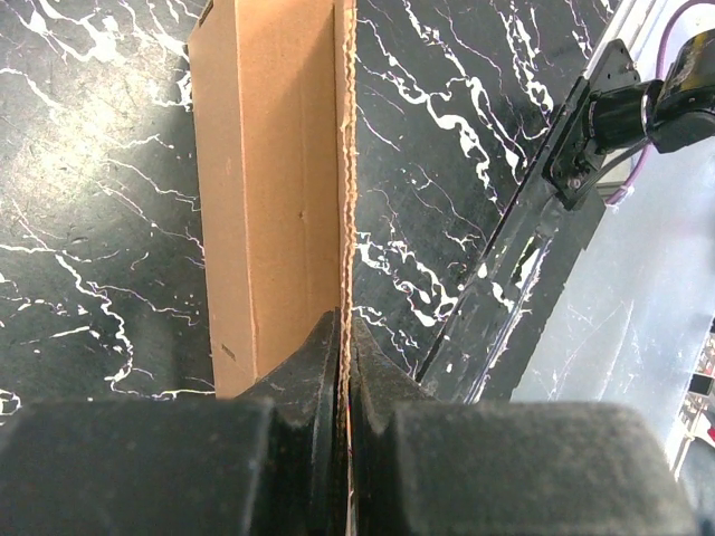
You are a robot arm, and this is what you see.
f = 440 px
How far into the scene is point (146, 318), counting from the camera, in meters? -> 0.260
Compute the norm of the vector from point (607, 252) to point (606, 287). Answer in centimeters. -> 4.2
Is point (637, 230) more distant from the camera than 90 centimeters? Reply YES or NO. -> NO
